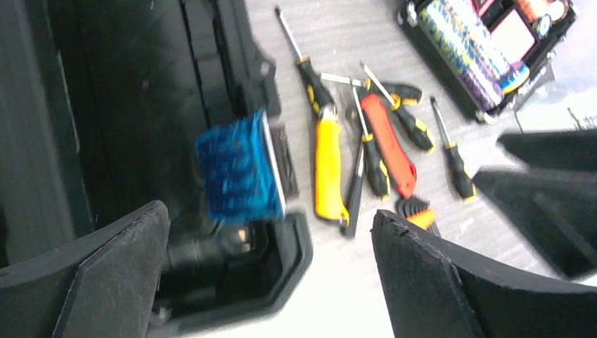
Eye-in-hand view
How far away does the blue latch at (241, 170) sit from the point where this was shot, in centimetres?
24.8 cm

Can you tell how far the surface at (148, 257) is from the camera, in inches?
4.7 in

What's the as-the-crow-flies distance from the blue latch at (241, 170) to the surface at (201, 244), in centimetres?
16.9 cm

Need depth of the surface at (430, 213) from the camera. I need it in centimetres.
50.4 cm

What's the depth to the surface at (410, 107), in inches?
20.5 in

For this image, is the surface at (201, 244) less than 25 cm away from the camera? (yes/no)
No

